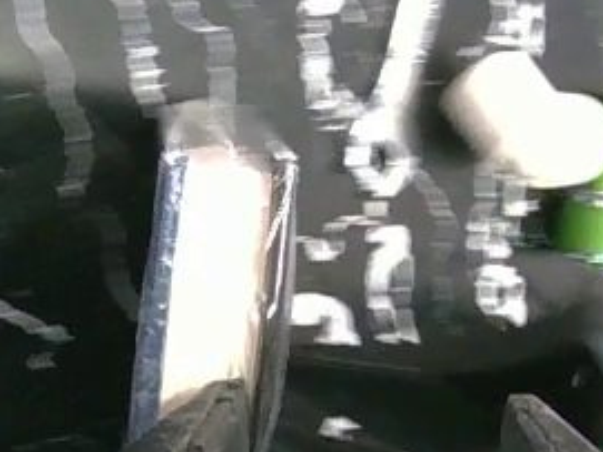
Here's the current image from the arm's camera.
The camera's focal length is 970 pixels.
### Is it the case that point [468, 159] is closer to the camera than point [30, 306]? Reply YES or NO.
NO.

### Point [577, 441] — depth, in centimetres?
11.3 cm.

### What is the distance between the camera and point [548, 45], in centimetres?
42.7 cm.

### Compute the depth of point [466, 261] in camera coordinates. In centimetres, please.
41.3 cm.

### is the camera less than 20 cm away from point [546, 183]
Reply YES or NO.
NO.

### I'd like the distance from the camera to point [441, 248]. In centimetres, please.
39.7 cm.

